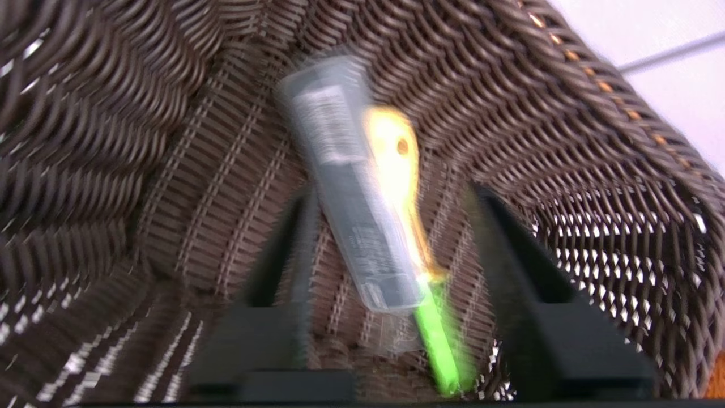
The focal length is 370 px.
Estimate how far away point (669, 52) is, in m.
0.140
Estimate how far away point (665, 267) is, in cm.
19.8
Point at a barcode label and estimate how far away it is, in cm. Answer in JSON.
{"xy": [338, 149], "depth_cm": 17.2}
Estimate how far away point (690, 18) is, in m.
0.127
